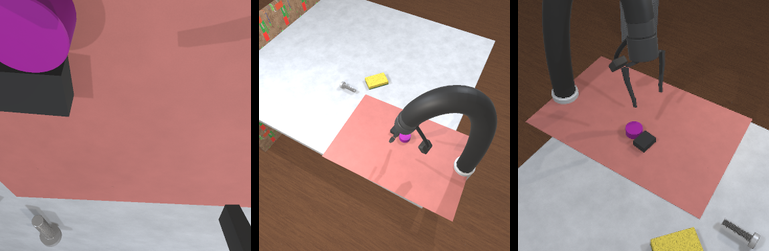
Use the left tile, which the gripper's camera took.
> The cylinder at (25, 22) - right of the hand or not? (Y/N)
N
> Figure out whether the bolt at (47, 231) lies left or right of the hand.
Left, that's it.
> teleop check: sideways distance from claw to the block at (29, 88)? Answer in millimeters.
For the block at (29, 88): 45 mm left.
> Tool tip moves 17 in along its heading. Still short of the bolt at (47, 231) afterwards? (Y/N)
N
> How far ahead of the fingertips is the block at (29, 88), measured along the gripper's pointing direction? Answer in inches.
Looks like 4.2 in.
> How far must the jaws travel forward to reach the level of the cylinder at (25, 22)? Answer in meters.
Something like 0.087 m.
